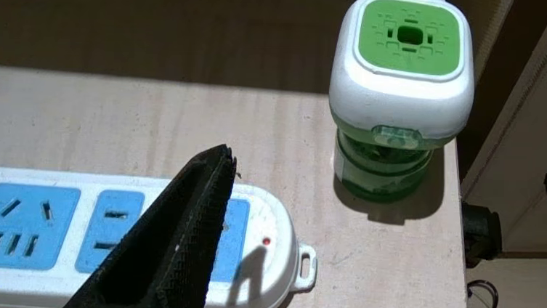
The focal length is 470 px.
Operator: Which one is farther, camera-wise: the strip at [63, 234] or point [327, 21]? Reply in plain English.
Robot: Ranking the strip at [63, 234] and point [327, 21] by depth, the farther comes out as point [327, 21].
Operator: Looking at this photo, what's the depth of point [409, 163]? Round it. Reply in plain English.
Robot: The range from the camera to point [409, 163] is 19cm.
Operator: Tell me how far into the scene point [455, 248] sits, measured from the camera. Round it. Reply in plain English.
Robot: From the lens, point [455, 248] is about 21cm away.
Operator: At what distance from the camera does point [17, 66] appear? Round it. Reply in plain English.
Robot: The camera sees point [17, 66] at a depth of 30cm.
